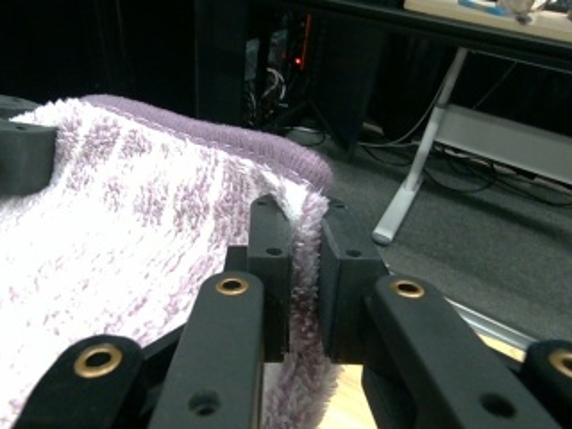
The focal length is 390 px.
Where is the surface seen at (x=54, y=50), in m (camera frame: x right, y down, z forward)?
(-0.713, -0.504, 1.152)

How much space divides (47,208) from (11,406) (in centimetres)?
6.2

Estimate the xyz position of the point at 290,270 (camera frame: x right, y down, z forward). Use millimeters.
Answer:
(1, 12, 80)

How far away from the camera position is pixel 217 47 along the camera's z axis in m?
1.331

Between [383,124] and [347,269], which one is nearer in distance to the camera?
[347,269]

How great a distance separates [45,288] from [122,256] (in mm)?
23

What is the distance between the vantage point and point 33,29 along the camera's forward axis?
1.074 metres

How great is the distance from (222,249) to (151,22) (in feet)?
4.627

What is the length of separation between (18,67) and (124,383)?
135.7 cm

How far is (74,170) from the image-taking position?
13.1 centimetres

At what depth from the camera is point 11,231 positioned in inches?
5.07

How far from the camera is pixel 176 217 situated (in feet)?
0.358

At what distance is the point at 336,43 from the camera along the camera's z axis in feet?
5.288

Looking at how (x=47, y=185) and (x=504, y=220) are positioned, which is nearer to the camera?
(x=47, y=185)

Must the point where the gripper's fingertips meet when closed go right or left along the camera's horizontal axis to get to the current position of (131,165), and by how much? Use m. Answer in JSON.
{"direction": "left", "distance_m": 0.051}

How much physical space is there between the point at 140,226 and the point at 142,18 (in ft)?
4.499

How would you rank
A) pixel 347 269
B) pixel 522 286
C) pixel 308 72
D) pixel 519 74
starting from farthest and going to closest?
pixel 308 72 > pixel 519 74 > pixel 522 286 > pixel 347 269

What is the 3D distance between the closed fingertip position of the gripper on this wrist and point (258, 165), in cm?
2.3

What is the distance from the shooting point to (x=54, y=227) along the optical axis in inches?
4.68

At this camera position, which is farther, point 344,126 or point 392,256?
point 344,126

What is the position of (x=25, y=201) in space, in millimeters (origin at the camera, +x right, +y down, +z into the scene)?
(-92, -5, 132)

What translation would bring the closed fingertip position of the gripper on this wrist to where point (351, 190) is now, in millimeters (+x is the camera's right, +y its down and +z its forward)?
(263, -105, 1499)

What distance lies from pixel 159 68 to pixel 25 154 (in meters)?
1.423

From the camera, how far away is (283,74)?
5.844 feet

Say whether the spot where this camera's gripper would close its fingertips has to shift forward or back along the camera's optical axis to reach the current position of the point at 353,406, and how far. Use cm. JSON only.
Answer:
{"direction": "forward", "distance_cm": 18.0}

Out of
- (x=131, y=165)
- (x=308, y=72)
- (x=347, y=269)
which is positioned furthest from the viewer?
(x=308, y=72)

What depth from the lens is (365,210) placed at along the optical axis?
1.518m
